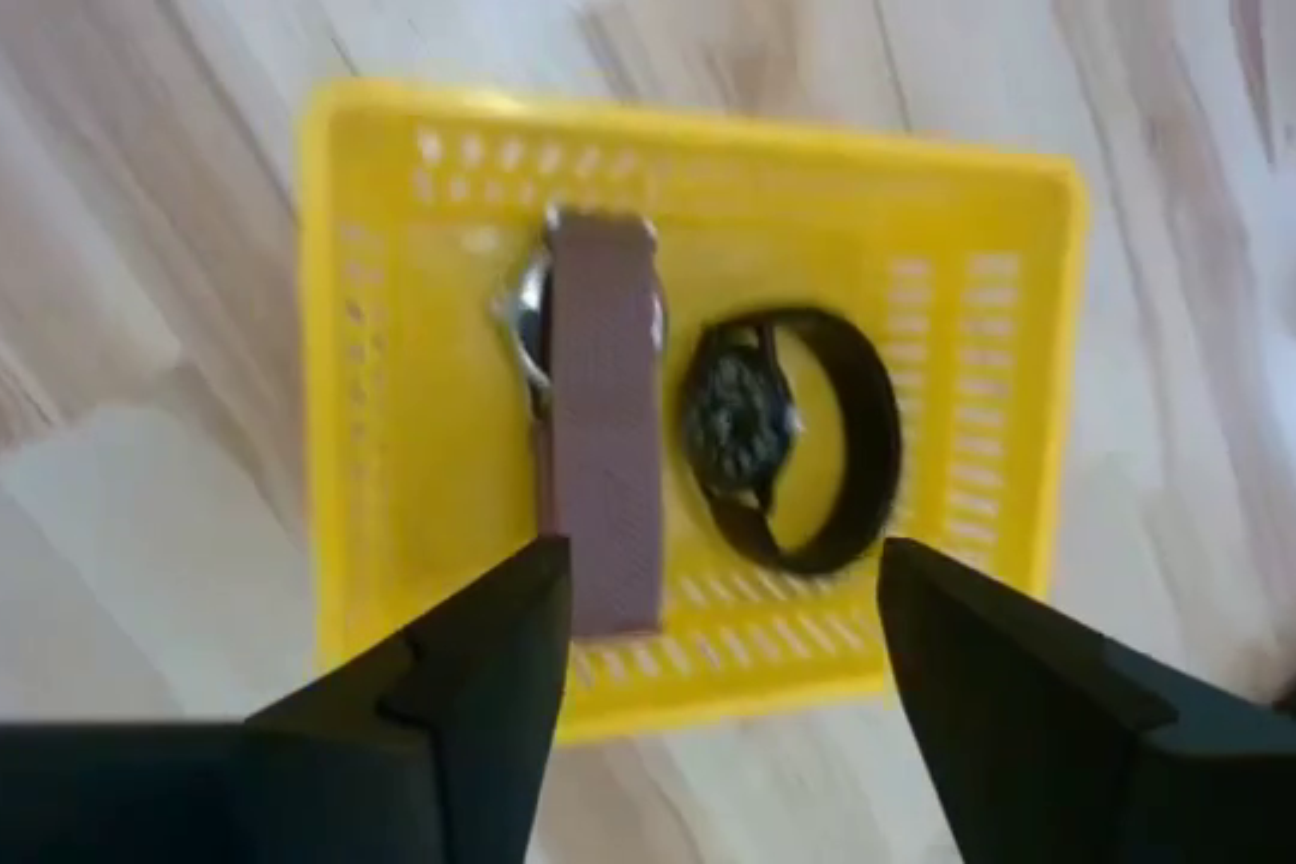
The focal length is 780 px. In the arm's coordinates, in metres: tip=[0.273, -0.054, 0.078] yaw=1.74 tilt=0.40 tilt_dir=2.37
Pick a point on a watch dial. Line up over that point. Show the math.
Watch dial: pixel (735, 416)
Spot straight below the gripper: (613, 490)
Gap right in the image ≈ 0.034 m
Gap up in the image ≈ 0.014 m
Image right, in the arm's axes = (cos(yaw), sin(yaw)) = (cos(1.74), sin(1.74)) = (-0.168, 0.986)
Image up, in the arm's axes = (-sin(yaw), cos(yaw)) = (-0.986, -0.168)
Move = gap right * image right + gap up * image up = 0.034 * (-0.168, 0.986) + 0.014 * (-0.986, -0.168) = (-0.020, 0.031) m
New position = tip + move = (0.273, -0.054) + (-0.020, 0.031) = (0.253, -0.023) m
Length of the move = sqrt((-0.020)^2 + 0.031^2) = 0.037 m
Lined up to begin with (within 0.02 m)? 0.037 >= 0.02, so no
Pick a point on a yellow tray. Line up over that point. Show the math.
Yellow tray: pixel (906, 231)
Spot straight below the gripper: (613, 490)
Gap right in the image ≈ 0.079 m
Gap up in the image ≈ 0.059 m
Image right, in the arm's axes = (cos(yaw), sin(yaw)) = (cos(1.74), sin(1.74)) = (-0.168, 0.986)
Image up, in the arm's axes = (-sin(yaw), cos(yaw)) = (-0.986, -0.168)
Move = gap right * image right + gap up * image up = 0.079 * (-0.168, 0.986) + 0.059 * (-0.986, -0.168) = (-0.071, 0.068) m
New position = tip + move = (0.273, -0.054) + (-0.071, 0.068) = (0.202, 0.014) m
Length of the move = sqrt((-0.071)^2 + 0.068^2) = 0.098 m
Lined up to begin with (within 0.02 m)? 0.098 >= 0.02, so no
